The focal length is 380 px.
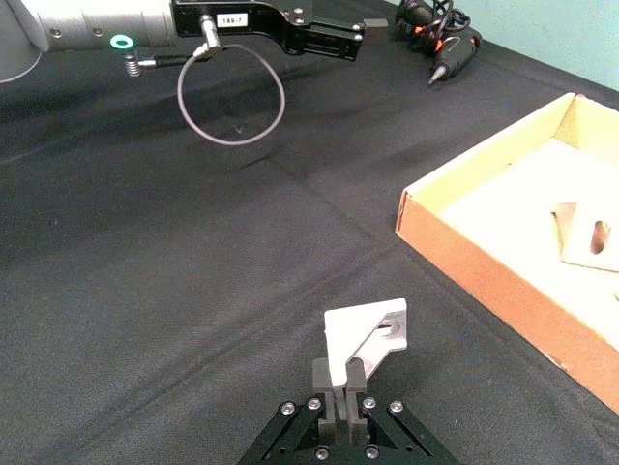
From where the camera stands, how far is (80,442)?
7.12 inches

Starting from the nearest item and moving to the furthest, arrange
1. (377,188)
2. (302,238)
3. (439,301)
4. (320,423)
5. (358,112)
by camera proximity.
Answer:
(320,423)
(439,301)
(302,238)
(377,188)
(358,112)

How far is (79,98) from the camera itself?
38.6 cm

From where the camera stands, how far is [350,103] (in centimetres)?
38.4

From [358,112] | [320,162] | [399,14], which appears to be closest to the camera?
[320,162]

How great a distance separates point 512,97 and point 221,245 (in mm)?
336

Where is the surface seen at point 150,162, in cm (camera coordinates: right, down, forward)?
(-13.3, -6.0, 32.0)

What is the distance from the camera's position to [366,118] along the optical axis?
0.36 metres

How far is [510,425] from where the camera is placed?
0.18m

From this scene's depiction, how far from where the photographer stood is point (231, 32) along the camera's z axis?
0.26 m

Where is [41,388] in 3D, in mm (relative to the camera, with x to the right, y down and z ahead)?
(-140, 81, 197)

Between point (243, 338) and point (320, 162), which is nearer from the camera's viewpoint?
point (243, 338)

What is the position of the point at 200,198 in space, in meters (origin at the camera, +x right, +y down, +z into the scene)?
(-0.083, -0.027, 0.292)

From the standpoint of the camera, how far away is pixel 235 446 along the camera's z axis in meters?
0.18

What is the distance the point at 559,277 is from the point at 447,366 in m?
0.10

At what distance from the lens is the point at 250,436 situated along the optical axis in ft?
0.60

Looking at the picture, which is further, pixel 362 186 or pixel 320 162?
pixel 320 162

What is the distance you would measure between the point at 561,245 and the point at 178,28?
0.29 m

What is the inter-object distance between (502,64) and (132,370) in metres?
0.48

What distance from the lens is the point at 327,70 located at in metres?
0.43

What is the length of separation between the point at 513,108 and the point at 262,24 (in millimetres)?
262

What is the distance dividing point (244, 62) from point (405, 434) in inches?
16.71

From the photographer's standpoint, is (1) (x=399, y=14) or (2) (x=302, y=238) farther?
(1) (x=399, y=14)
